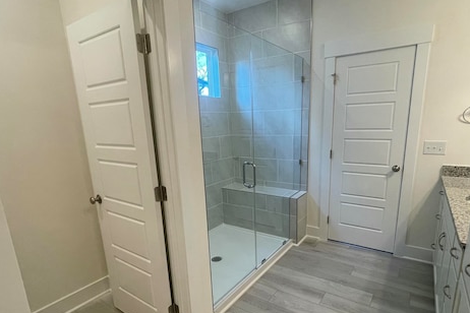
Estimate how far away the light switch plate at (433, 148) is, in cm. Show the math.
Edge pixels: (422, 147), (446, 148)
True size ≈ 22.1 cm
Size in pixels = sqrt((446 - 422)^2 + (148 - 147)^2) = 24 px
Focal length ≈ 260 px
Depth = focal length * true size / size in pixels = 260 * 22.1 / 24 = 239.4 cm
